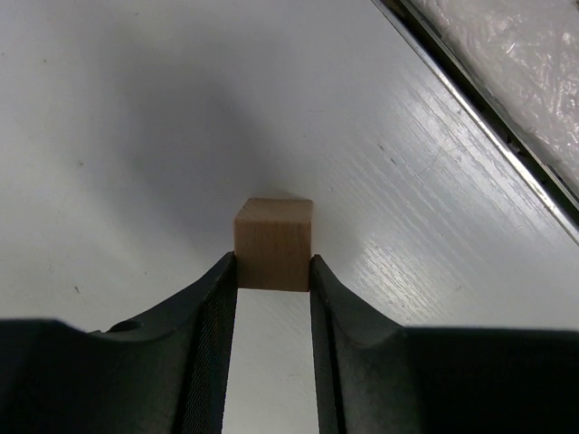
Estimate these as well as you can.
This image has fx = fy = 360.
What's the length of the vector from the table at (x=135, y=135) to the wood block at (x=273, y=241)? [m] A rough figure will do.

About 0.08 metres.

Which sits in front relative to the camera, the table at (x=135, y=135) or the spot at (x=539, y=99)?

The nearer one is the spot at (x=539, y=99).

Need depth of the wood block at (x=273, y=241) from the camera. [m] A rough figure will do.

That's 0.14 metres.

